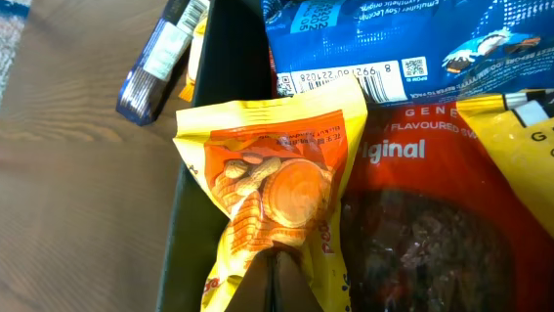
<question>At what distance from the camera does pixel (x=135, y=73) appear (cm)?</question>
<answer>24.7</answer>
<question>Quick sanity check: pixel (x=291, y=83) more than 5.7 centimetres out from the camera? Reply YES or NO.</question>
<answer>YES</answer>
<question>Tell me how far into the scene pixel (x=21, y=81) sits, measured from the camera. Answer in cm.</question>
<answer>55.7</answer>
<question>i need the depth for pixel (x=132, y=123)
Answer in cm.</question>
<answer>29.5</answer>
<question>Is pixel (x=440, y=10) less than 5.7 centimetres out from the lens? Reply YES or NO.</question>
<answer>NO</answer>
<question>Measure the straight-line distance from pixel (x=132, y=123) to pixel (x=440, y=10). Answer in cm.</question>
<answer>27.7</answer>
